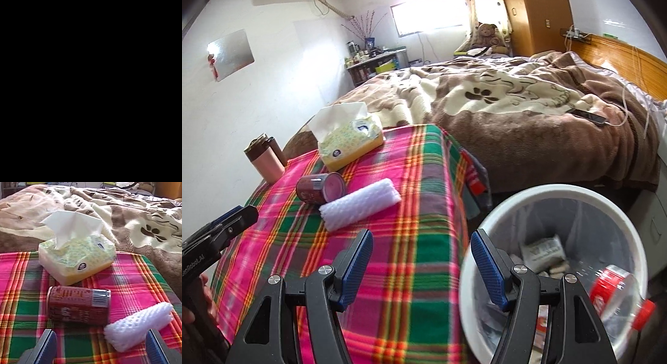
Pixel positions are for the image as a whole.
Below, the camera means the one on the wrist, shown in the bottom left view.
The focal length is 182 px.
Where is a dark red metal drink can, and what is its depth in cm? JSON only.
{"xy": [78, 304], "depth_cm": 23.2}
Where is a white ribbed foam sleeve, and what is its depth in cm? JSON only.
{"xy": [138, 323], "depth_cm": 23.4}
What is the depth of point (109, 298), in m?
0.238
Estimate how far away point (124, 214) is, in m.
0.806
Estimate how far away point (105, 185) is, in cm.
209.0
